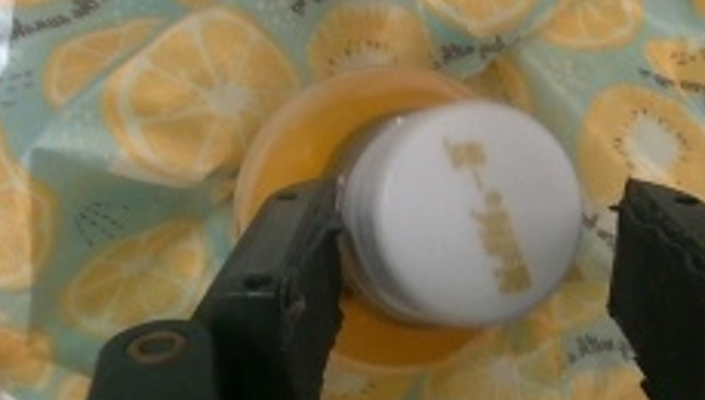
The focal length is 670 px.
camera depth of the orange bottle at (460, 210): 92 mm
range the orange bottle at (460, 210) to the spot at pixel (275, 23): 101 mm
proximity winner the spot at pixel (1, 183) vs the fruit-print cloth at (697, 124): The spot at pixel (1, 183)
true distance the fruit-print cloth at (697, 124) to the spot at pixel (447, 281): 150 mm
measured depth of the spot at pixel (170, 220): 211 mm
the spot at pixel (497, 383) camera range: 180 mm
the spot at pixel (1, 183) distance from the spot at pixel (213, 84): 54 mm
